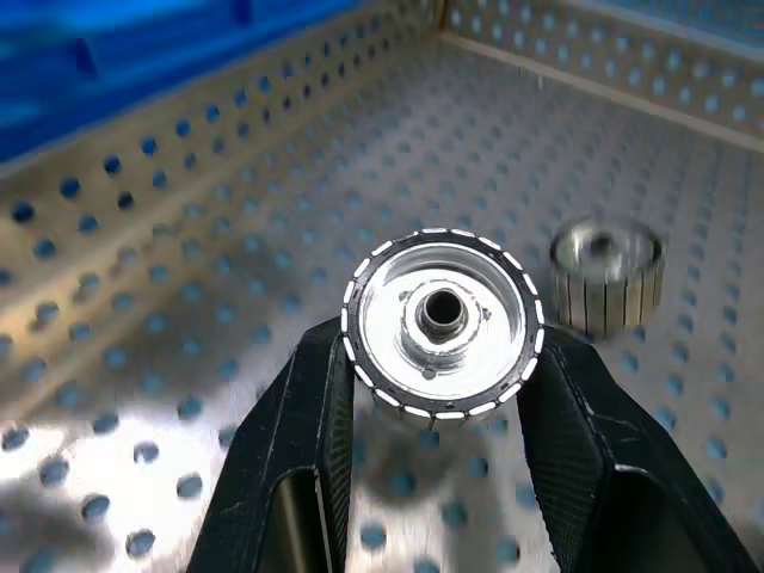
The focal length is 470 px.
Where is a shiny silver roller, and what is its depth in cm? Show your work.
Position in the image: (444, 315)
Edges: (350, 358), (537, 295)
Size in the image = √((537 - 350)² + (358 - 295)²) = 197 px
Physical size ≈ 3.6 cm
Depth = focal length · physical size / size in the image = 470 · 3.6 / 197 = 8.6 cm
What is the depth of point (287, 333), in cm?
15.0
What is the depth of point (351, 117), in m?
0.234
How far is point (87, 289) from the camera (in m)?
0.151
